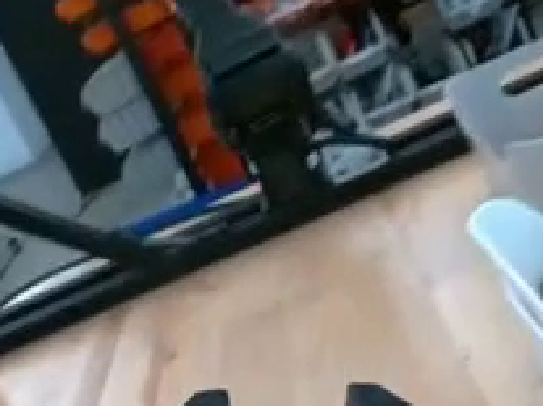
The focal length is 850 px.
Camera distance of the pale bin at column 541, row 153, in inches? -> 17.8
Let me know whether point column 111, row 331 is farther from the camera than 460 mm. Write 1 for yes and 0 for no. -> 1
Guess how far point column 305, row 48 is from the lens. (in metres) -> 2.402
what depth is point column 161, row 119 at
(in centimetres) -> 281.8
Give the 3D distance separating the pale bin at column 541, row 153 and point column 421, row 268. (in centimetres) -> 14.0
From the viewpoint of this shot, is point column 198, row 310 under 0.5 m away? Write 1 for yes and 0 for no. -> 0
